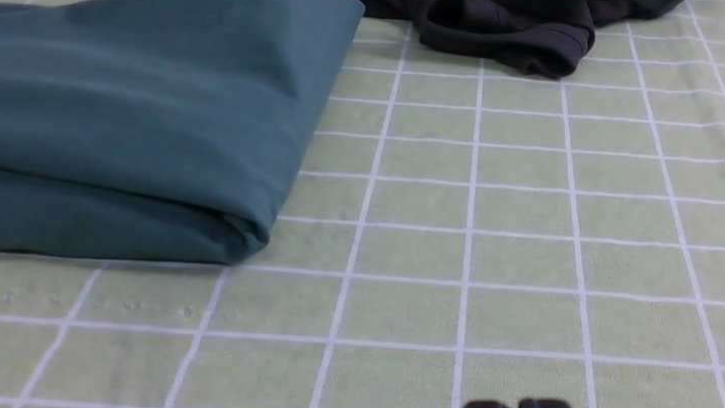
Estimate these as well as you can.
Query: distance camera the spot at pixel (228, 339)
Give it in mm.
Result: 359 mm
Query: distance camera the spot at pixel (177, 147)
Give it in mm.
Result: 399 mm
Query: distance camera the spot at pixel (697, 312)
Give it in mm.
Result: 363 mm
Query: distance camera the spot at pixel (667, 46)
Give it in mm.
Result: 584 mm
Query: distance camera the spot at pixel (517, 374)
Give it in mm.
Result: 336 mm
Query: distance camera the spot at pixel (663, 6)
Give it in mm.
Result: 604 mm
